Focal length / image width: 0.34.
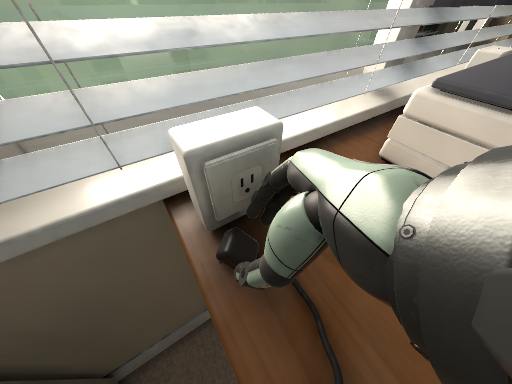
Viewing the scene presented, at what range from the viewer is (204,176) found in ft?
0.604

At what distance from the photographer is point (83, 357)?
49.7 centimetres

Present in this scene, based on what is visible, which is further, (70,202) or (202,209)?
(70,202)

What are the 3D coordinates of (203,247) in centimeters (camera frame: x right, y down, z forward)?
(-6.5, 6.9, 23.5)

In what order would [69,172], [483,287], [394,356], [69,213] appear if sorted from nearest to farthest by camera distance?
[483,287] < [394,356] < [69,172] < [69,213]

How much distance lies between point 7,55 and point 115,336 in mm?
660

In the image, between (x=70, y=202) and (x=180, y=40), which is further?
(x=70, y=202)

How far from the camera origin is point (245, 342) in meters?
0.172

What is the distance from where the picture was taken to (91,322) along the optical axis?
1.398ft

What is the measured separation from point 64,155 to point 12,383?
52.1 cm

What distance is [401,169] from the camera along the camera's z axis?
0.223 feet

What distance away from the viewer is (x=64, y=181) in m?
0.187

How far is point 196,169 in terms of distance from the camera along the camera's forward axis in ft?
0.570

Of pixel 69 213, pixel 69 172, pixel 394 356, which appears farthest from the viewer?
pixel 69 213

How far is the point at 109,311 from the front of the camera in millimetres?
437

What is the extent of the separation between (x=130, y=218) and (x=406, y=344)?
38.3 cm

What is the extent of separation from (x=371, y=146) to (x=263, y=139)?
1.011 ft

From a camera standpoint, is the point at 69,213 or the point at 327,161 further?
the point at 69,213

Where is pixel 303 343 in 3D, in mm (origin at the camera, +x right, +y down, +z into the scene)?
(43, 136, 172)

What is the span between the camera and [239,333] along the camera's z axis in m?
0.176

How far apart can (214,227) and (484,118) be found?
1.174ft

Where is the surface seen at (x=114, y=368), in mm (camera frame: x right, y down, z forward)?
(-479, 598, 645)

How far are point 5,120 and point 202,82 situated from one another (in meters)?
0.171
